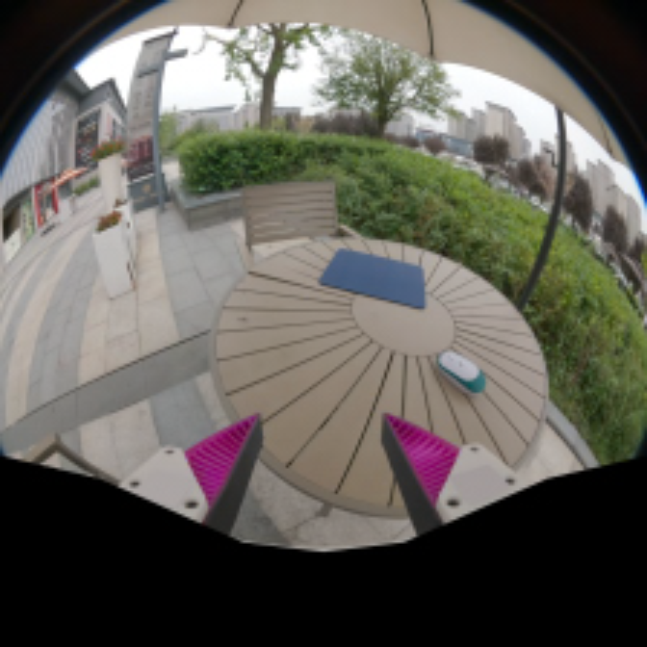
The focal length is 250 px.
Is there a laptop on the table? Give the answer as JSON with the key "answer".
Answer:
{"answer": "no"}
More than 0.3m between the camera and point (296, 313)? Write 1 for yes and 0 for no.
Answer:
1
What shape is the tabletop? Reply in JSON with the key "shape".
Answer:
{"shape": "round"}
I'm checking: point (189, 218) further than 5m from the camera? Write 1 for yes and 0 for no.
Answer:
0
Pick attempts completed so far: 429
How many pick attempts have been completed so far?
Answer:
So far, 429 pick attempts have been completed.
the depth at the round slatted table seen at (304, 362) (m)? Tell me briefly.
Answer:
Around 0.41m.
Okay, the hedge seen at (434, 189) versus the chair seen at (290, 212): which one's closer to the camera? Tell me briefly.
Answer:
I'd say the chair.
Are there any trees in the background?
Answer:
Yes, there are trees in the background.
